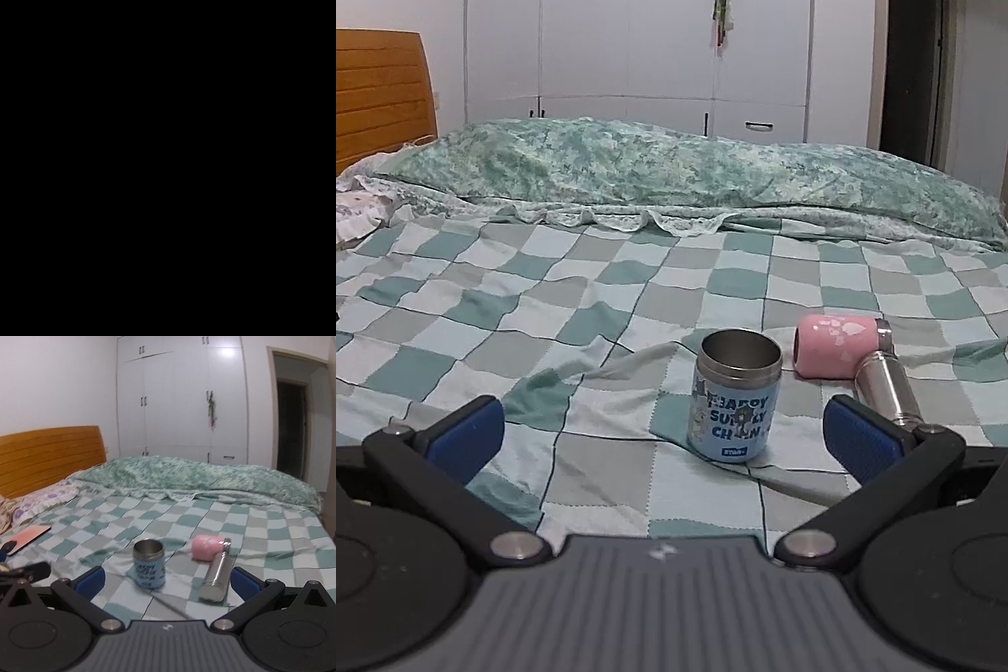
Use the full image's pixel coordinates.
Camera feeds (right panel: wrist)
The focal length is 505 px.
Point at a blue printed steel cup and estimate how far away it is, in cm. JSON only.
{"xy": [738, 406], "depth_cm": 42.2}
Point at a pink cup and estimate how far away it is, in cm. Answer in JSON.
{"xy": [835, 345], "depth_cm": 56.3}
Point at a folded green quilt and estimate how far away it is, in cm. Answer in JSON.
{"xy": [701, 171], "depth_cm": 119.9}
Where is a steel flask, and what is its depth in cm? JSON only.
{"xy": [886, 389], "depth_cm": 49.1}
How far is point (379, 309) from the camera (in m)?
0.71
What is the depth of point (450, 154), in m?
1.31
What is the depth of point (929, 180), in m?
1.17
